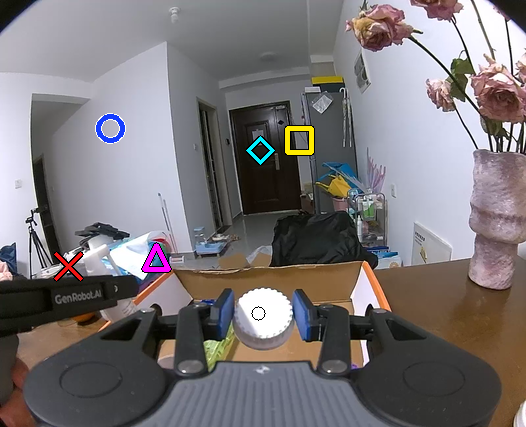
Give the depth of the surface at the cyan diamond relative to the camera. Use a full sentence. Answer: From where the picture was taken, the surface at the cyan diamond is about 4.51 m away.
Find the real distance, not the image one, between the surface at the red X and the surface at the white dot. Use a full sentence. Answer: A straight line from the surface at the red X to the surface at the white dot would be 0.52 m long.
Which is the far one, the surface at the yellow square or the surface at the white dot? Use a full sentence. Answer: Ranking the surface at the yellow square and the surface at the white dot by depth, the farther comes out as the surface at the yellow square.
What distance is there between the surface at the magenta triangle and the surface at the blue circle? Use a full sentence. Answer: As the crow flies, the surface at the magenta triangle to the surface at the blue circle is 3.07 m.
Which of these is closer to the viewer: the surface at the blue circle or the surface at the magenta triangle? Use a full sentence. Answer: When the surface at the blue circle and the surface at the magenta triangle are compared by distance to the camera, the closer is the surface at the magenta triangle.
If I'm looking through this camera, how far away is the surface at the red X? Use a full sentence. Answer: Seen from the camera, the surface at the red X lies at a depth of 0.41 m.
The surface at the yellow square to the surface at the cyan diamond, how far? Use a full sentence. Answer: Taking depth into account, the surface at the yellow square and the surface at the cyan diamond are 0.78 m apart.
